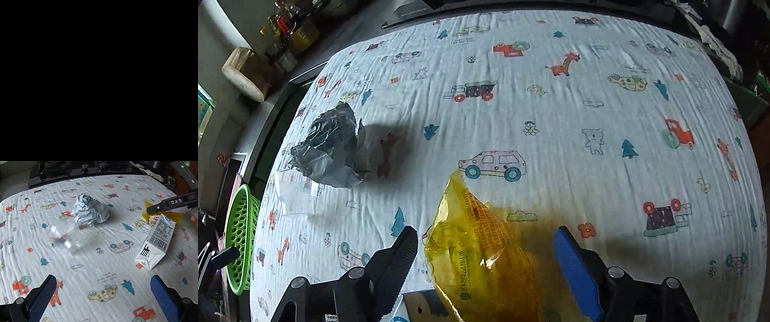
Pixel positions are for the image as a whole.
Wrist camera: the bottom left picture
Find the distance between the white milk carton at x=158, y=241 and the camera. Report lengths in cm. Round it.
18cm
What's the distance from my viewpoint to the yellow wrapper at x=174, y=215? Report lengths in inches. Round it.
9in
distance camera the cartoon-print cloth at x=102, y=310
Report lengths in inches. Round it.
7in
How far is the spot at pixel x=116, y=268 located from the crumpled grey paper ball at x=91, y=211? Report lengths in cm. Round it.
12cm
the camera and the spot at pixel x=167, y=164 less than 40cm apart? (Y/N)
N
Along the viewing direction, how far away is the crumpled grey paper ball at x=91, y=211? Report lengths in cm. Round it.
23cm
